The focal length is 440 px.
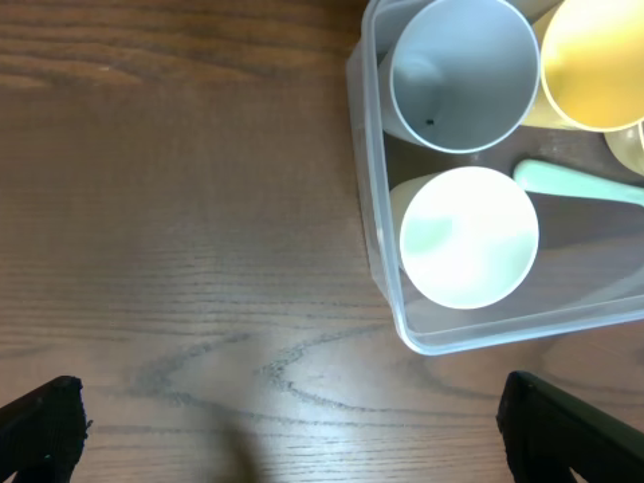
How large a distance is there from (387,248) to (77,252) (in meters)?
0.22

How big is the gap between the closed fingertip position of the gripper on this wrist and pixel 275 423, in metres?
0.27

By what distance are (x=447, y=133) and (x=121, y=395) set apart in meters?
0.30

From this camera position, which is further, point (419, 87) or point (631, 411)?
point (631, 411)

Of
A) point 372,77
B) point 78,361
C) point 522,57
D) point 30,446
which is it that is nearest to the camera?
point 30,446

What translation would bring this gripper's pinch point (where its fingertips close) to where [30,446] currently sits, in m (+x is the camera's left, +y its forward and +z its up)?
(0.042, -0.023, -0.002)

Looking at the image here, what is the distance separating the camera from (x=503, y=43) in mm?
235

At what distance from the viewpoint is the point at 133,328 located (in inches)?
12.15

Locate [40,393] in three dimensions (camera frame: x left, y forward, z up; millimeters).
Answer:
(53, 78, -29)

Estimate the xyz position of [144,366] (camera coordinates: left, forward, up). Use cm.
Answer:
(13.3, 31.5, -9.4)

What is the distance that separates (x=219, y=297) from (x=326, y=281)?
0.261 feet

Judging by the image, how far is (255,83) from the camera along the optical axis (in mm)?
290

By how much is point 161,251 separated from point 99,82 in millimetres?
120

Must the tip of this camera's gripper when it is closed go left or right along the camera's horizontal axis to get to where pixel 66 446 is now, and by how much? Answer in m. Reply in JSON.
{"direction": "left", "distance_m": 0.043}

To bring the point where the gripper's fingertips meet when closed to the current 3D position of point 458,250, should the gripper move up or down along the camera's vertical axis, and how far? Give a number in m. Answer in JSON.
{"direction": "up", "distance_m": 0.029}

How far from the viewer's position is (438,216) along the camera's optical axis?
236 mm

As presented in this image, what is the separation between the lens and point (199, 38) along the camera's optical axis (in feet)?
0.92

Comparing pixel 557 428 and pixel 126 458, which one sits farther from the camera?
pixel 126 458

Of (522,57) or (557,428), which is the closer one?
(557,428)

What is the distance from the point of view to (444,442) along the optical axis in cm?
36.5

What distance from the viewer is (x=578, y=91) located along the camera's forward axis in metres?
0.26

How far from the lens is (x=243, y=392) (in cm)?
33.1

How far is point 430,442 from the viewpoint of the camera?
0.36m

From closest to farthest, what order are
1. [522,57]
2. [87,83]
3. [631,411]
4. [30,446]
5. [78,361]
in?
1. [30,446]
2. [522,57]
3. [87,83]
4. [78,361]
5. [631,411]

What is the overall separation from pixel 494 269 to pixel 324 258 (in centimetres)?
11.9

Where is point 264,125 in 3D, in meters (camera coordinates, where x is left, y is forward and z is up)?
(0.040, 0.296, 0.079)

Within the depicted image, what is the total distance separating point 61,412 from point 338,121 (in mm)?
258
